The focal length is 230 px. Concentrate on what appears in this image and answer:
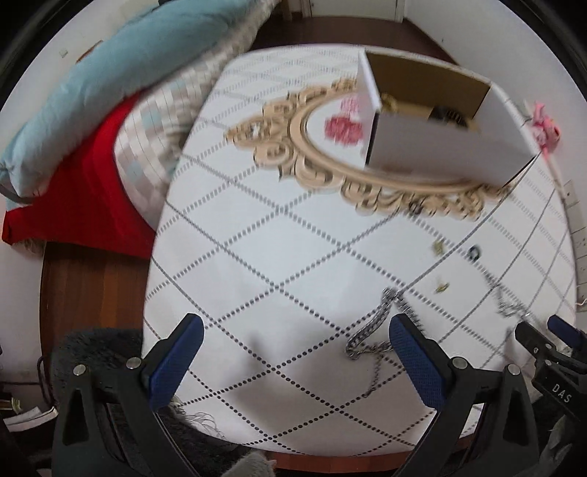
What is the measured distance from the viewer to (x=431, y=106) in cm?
20.7

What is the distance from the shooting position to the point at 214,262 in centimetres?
19.2

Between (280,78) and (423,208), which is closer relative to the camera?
(423,208)

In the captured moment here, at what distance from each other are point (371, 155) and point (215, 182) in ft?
0.506

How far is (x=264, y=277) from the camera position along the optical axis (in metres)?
0.182

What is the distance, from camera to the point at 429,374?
0.213 ft

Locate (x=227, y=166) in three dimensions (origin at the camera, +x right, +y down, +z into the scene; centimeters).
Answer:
(-7.1, -8.7, 21.8)

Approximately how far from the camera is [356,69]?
0.803 feet

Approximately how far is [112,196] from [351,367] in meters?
0.388

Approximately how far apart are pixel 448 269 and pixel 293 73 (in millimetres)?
318

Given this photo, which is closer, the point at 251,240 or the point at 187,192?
the point at 251,240

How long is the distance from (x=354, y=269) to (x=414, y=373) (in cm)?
10.5

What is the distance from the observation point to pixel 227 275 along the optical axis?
0.614 ft

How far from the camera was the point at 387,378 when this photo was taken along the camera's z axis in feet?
0.483

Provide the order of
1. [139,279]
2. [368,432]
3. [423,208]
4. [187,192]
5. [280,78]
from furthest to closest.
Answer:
[139,279], [280,78], [187,192], [423,208], [368,432]

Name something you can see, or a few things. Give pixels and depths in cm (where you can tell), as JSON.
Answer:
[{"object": "dark ring", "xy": [474, 252]}, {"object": "thick silver chain", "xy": [371, 330]}, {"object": "white cardboard box", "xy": [440, 147], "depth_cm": 14.9}]

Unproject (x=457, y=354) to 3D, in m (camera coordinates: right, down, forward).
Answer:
(0.140, 0.091, 0.141)

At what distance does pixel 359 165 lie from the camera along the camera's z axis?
19.9 centimetres
